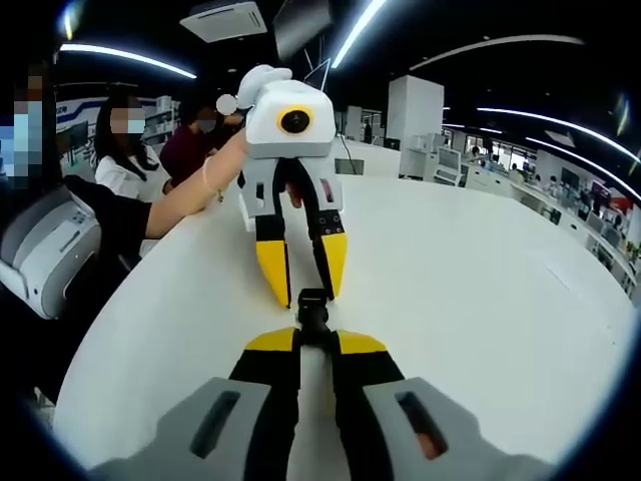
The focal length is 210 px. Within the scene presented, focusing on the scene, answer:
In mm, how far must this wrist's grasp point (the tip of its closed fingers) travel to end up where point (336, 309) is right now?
20

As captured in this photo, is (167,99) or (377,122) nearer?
(167,99)

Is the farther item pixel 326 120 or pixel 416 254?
pixel 416 254

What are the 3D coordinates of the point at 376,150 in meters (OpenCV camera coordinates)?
(0.552, -0.861, 1.897)

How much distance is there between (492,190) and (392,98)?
365.9 cm

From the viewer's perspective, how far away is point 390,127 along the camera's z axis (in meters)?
4.444

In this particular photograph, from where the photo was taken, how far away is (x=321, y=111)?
5.17 inches

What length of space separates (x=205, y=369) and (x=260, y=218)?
11.0 cm

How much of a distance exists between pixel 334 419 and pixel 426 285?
0.138 metres

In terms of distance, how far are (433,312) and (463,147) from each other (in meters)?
6.318

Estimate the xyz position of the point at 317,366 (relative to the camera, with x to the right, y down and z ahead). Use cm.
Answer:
(-0.1, 7.4, 10.6)

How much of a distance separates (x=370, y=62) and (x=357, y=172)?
3593mm

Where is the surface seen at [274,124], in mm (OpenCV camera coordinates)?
(-32, -81, 133)

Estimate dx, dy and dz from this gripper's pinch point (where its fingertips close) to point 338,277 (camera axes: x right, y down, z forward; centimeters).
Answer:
(0.2, -2.7, 2.5)

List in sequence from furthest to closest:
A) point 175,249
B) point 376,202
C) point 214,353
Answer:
point 376,202
point 175,249
point 214,353

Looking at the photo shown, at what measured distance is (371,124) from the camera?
481.3cm

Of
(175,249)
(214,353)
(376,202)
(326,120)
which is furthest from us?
(376,202)

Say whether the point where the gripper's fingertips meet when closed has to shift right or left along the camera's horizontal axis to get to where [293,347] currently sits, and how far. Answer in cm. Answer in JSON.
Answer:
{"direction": "left", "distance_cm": 2.3}

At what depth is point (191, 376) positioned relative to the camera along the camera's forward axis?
0.286 feet

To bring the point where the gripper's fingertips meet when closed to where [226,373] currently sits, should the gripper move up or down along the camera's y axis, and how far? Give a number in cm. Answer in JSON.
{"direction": "down", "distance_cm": 2.3}

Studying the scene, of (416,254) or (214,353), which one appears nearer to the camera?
(214,353)

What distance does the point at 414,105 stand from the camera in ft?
11.865

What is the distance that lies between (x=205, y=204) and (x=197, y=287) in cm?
19.4

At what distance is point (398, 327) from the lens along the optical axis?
0.430ft

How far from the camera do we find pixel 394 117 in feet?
13.783

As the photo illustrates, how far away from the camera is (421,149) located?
3.588 meters

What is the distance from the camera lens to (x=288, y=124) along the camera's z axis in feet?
0.438
